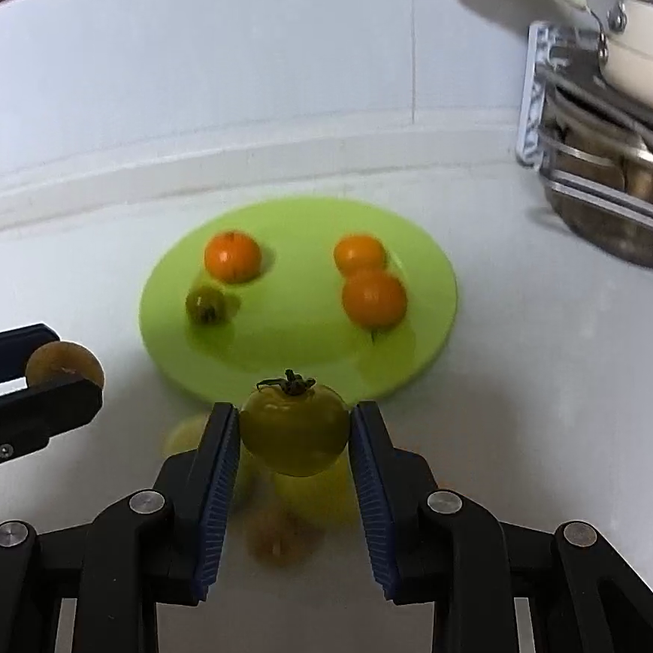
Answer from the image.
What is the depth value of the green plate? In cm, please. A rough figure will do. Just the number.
30
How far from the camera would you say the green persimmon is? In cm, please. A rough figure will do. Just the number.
11
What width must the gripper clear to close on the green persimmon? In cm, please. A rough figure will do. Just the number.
3
